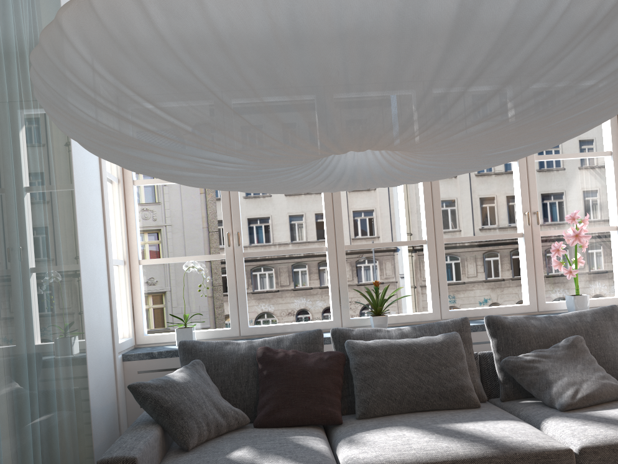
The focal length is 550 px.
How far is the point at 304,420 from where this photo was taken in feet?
8.85

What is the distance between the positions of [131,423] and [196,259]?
111 centimetres

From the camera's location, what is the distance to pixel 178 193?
60658 mm

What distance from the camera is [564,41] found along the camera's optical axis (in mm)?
857

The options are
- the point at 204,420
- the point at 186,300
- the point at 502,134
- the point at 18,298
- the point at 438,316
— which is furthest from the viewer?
the point at 186,300

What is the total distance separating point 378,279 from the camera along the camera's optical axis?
56733mm

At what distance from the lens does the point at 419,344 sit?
2.97m

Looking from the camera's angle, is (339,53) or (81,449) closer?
(339,53)

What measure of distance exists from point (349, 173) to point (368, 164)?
0.06 meters

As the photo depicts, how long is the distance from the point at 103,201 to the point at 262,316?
57.0m

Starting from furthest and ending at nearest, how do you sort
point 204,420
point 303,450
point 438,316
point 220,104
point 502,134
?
point 438,316 > point 204,420 > point 303,450 > point 502,134 > point 220,104

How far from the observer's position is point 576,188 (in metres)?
48.5

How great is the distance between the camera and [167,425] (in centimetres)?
248

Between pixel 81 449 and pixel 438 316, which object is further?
pixel 438 316

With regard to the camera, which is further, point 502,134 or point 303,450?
point 303,450

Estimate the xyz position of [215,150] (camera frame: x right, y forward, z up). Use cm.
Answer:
(-19, 114, 16)

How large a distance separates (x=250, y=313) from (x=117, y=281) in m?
30.7

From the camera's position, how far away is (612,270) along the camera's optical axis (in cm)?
4658

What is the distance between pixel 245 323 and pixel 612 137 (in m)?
2.88

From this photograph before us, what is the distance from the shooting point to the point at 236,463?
220 cm

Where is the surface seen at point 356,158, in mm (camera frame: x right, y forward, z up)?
(128, 1502, 196)

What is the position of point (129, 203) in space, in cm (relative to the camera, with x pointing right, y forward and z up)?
(-119, 366, 18)

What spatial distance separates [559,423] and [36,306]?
2.33m
